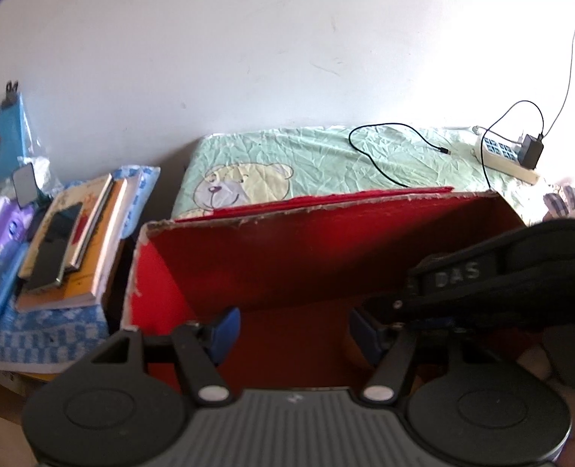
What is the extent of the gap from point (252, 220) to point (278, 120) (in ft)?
1.431

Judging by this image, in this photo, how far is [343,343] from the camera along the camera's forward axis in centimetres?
23.9

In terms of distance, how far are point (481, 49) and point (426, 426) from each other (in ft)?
2.419

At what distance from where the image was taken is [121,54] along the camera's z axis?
39.9 cm

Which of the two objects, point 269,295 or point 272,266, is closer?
point 272,266

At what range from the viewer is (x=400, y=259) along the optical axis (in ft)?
0.814

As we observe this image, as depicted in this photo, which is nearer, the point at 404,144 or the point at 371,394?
the point at 371,394

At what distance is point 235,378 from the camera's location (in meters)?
0.227

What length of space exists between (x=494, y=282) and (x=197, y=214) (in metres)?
0.373

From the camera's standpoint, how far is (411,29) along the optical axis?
1.366 feet

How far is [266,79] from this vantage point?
49.2cm

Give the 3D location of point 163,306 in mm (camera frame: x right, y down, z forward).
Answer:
(-92, 52, 187)

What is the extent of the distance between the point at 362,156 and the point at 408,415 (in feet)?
1.581

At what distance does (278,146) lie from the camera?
51.3cm

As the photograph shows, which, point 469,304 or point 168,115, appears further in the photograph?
point 168,115

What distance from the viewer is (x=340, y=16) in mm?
405

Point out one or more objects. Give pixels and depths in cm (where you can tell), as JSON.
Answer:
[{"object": "white power strip", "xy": [508, 159], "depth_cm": 44.7}, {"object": "black charger cable", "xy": [369, 156]}, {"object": "red cardboard box", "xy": [289, 249], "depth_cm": 21.5}, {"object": "green bear-print sheet", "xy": [259, 163], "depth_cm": 47.4}, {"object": "dark phone", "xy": [55, 249]}]

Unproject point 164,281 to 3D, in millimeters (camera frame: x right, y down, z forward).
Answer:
(-94, 36, 199)
